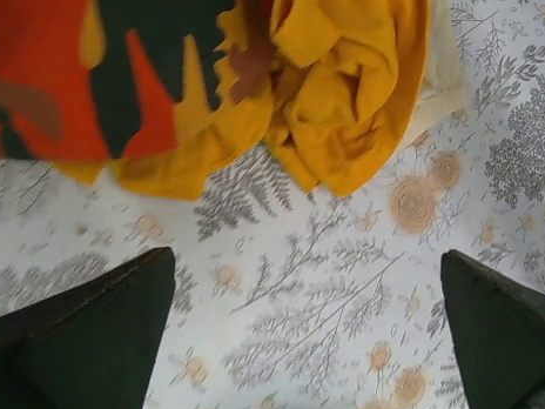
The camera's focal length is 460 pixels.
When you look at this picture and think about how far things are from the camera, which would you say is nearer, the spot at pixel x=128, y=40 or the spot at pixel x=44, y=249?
the spot at pixel x=128, y=40
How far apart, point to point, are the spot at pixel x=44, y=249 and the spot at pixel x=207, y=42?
around 6.0 in
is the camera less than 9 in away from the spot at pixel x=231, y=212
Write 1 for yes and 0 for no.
0
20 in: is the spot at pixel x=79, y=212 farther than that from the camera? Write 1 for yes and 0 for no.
0
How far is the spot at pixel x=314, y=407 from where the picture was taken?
around 12.7 in
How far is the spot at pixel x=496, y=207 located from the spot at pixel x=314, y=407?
around 8.6 in
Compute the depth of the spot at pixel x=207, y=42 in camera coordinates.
around 8.7 in
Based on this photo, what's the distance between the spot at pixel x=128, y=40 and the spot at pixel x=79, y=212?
around 4.5 in
